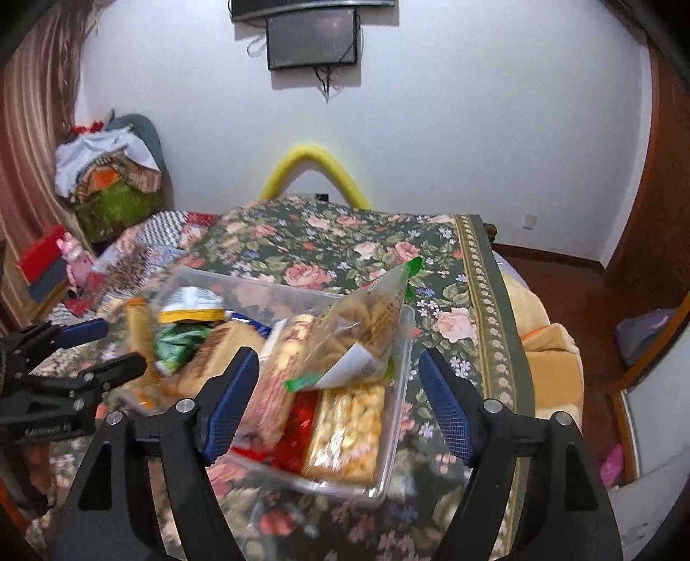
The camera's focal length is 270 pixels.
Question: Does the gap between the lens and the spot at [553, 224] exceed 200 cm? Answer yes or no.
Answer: no

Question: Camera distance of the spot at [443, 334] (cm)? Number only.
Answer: 28.7

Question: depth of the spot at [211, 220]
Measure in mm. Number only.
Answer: 770

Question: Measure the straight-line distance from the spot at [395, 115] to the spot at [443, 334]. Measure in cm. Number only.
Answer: 110.7

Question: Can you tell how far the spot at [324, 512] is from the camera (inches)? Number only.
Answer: 6.0

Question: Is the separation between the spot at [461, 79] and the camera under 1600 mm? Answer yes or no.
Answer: yes

